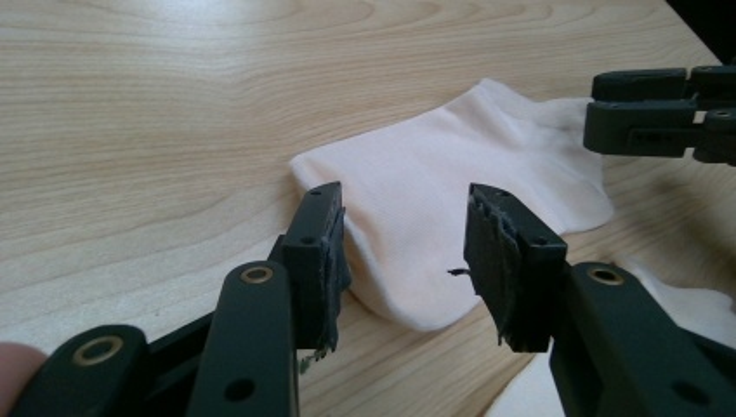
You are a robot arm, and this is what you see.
[INFO] more distant of the surface at (26, 174) / the surface at (599, 235): The surface at (599, 235).
[INFO] more distant of the surface at (80, 294) / the sock at (452, 164): The sock at (452, 164).
[INFO] more distant of the surface at (493, 119) / the surface at (54, 195): The surface at (493, 119).
[INFO] Distance (the surface at (184, 289), the sock at (452, 164)): 11.7 centimeters.
[INFO] sensor-to-surface at (184, 289) distance: 11.2 centimeters.
[INFO] measured depth of the surface at (23, 65): 12.4 centimeters.
